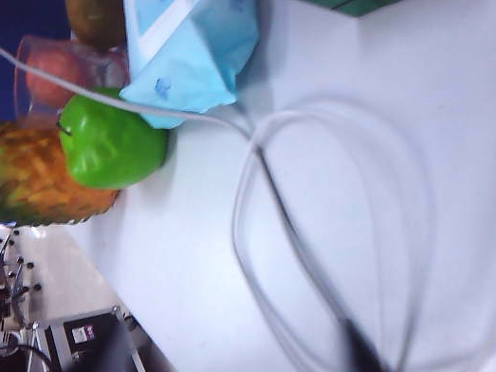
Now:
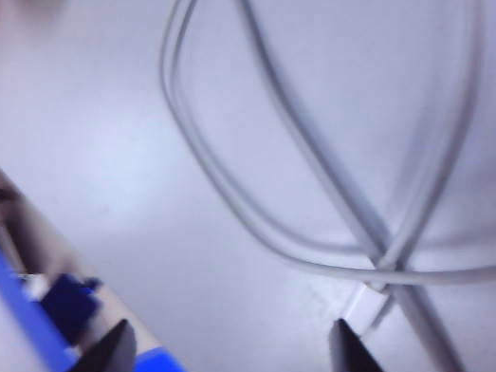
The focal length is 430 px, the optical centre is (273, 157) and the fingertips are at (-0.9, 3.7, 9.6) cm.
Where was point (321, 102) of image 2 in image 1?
[329, 257]
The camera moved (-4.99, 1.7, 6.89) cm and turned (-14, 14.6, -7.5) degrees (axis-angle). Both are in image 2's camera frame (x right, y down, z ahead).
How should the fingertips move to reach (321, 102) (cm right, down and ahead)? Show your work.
Same point in image 1: (329, 257)
Lens distortion: small
Without the rotation = (329, 257) rotated by (14, -14.6, 7.5) degrees = (212, 149)
Disparity in x = 212 - 321 = -109 px
Pixels from centre = 212 - 273 = -61 px
Depth = (focal length · move right - pixels from centre · move ahead) / disparity = (430 · (-4.99) - (-61) · 6.89) / (-109) = (-2145.7 - (-420.29)) / (-109) = -1725.41 / (-109) = 15.8 cm
Right of the camera = (x - centre x) · depth / focal length = (321 - 273) · 15.8 / 430 = 1.8 cm
Down from the camera = (y - centre y) · depth / focal length = (102 - 157) · 15.8 / 430 = -2.0 cm
Offset = (right, down, depth) - fingertips = (1.8, -2.0, 15.8) - (-0.9, 3.7, 9.6) = (2.7, -5.7, 6.2) cm
Between the fingers? no
